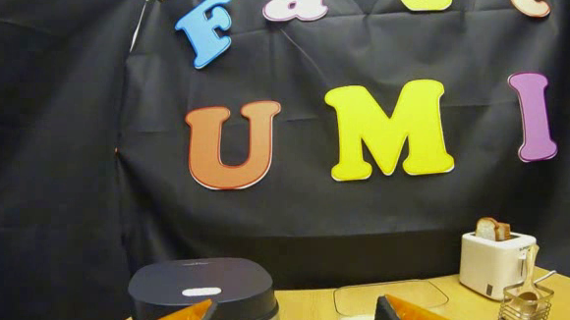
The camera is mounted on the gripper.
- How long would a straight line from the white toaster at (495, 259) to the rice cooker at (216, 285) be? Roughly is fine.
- About 0.54 m.
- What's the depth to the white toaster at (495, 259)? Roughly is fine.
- About 0.50 m.
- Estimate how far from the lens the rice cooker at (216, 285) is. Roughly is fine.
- About 0.36 m.
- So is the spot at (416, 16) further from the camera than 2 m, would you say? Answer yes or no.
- No.
